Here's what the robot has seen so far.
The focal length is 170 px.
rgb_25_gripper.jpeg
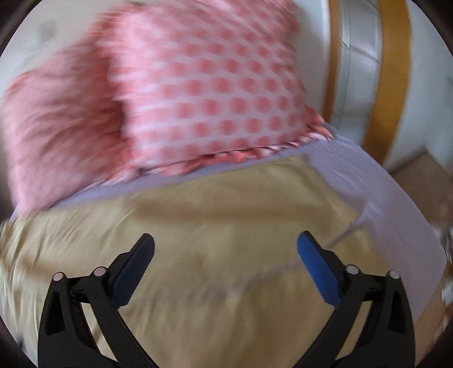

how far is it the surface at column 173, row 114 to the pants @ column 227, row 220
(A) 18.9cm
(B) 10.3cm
A
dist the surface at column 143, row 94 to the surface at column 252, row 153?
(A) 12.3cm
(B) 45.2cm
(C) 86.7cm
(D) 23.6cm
D
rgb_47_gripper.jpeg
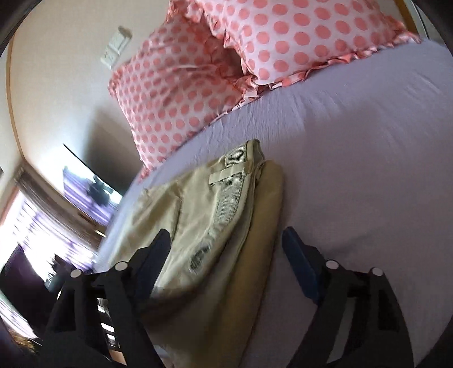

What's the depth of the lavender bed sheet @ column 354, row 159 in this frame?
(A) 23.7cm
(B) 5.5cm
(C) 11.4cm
C
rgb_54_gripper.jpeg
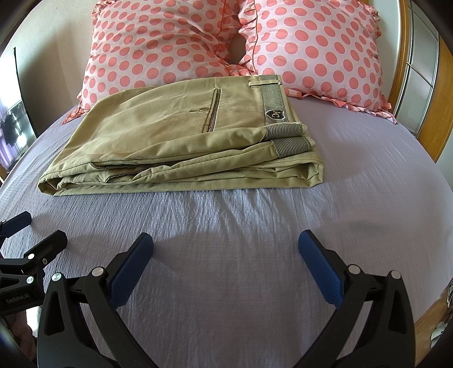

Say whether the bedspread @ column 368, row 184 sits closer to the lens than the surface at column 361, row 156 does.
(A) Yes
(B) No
A
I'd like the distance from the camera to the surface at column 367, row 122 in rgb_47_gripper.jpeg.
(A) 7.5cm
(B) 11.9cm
B
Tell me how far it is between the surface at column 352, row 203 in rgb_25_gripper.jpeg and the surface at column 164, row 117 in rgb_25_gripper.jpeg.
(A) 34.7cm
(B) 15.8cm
A
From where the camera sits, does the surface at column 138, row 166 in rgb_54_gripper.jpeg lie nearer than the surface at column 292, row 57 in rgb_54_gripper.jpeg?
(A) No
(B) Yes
B
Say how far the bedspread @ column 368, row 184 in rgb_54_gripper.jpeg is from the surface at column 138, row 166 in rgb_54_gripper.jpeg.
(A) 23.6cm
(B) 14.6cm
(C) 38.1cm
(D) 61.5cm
A
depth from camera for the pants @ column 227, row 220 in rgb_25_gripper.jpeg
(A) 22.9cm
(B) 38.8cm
A
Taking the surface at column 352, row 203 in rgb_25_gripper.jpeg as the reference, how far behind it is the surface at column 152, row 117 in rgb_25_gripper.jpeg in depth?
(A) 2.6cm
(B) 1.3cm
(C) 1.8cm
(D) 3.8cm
D
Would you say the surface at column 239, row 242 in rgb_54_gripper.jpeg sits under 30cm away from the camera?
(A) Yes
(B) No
A
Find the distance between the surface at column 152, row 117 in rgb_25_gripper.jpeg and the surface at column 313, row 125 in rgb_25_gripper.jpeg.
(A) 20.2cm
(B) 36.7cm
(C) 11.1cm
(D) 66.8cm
B
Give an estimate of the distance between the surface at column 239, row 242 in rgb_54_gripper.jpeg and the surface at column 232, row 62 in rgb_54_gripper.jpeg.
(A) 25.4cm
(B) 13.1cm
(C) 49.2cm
C
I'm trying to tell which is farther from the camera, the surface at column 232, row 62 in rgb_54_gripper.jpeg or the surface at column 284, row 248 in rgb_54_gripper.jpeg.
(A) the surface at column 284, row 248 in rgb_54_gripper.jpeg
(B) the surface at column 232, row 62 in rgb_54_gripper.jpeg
B
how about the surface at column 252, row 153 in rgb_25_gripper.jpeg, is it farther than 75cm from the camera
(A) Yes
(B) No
B
